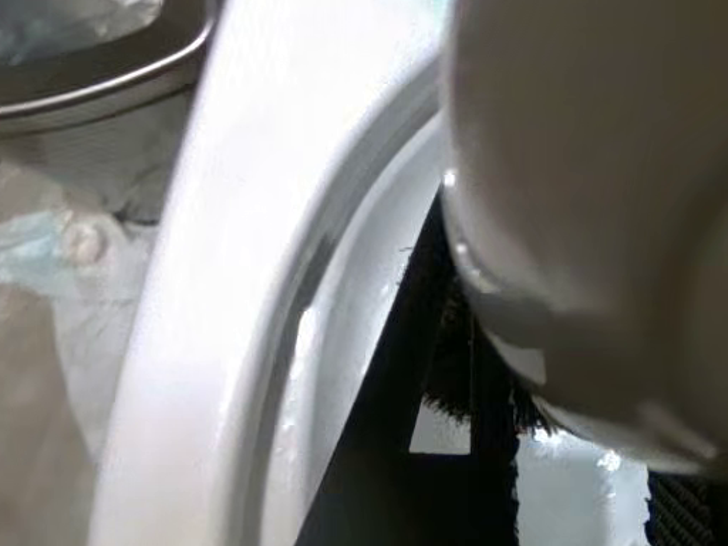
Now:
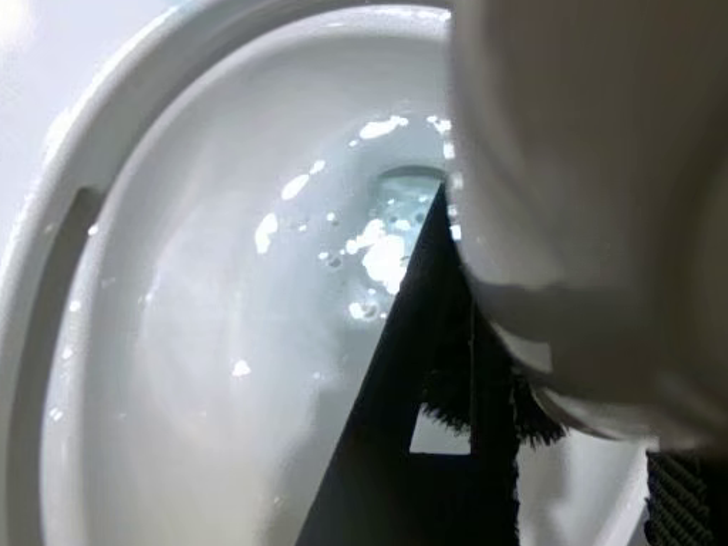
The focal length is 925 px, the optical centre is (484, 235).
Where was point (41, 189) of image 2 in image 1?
[297, 232]
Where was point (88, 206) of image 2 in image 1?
[327, 254]
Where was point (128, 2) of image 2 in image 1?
[393, 21]
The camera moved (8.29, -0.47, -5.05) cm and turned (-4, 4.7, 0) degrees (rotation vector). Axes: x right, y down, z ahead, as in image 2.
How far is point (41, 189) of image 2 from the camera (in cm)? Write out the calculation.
Same point in image 1: (297, 232)
Lens distortion: small
Corrected for the turn = (297, 232) rotated by (4, -4.7, 0) degrees = (216, 167)
Parallax in x = 216 − 41 = 175 px
Pixels from centre = 216 − 484 = -268 px
Depth = (focal length × move right − pixels from centre × move ahead) ÷ parallax = (925 × 8.29 − (-268) × (-5.05)) ÷ 175 = (7668.25 − 1353.4) ÷ 175 = 6314.85 ÷ 175 = 36.1 cm
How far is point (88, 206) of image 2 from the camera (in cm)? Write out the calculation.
Same point in image 1: (327, 254)
Lens distortion: small
Corrected for the turn = (327, 254) rotated by (4, -4.7, 0) degrees = (247, 189)
Parallax in x = 247 − 88 = 159 px
Pixels from centre = 247 − 484 = -237 px
Depth = (focal length × move right − pixels from centre × move ahead) ÷ parallax = (925 × 8.29 − (-237) × (-5.05)) ÷ 159 = (7668.25 − 1196.85) ÷ 159 = 6471.4 ÷ 159 = 40.7 cm
